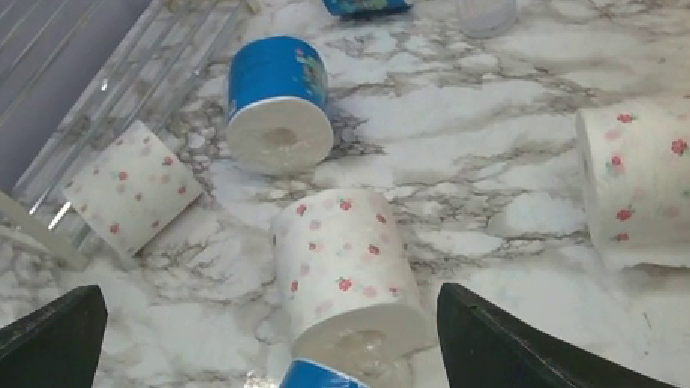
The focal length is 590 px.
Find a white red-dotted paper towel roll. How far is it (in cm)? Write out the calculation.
Pixel: (674, 167)
Endpoints: (672, 96), (672, 265)
Size in pixels = 265 - 96 = 169 px
Physical size ≈ 11.9 cm
Depth = focal length · physical size / size in pixels = 590 · 11.9 / 169 = 41.5 cm
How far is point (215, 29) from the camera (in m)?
0.887
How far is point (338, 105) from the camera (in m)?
0.688
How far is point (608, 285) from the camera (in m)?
0.456
